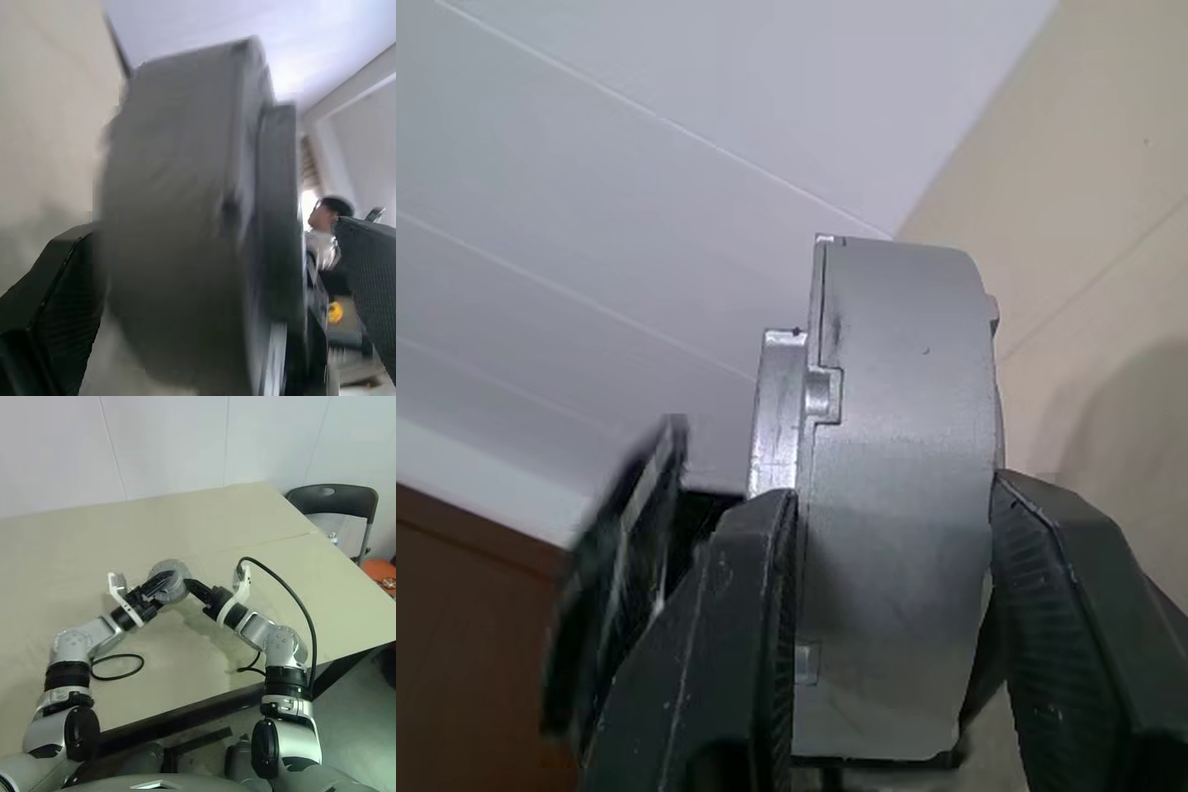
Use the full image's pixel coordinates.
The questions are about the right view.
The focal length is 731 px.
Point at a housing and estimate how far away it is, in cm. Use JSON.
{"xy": [900, 499], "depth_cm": 9.4}
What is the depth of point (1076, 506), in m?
0.081
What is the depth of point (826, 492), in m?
0.094
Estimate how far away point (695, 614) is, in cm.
7.0
